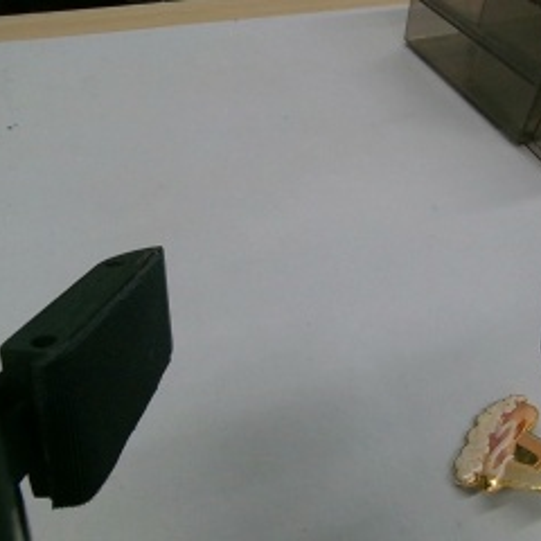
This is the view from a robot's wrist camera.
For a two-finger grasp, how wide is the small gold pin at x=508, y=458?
29 millimeters.
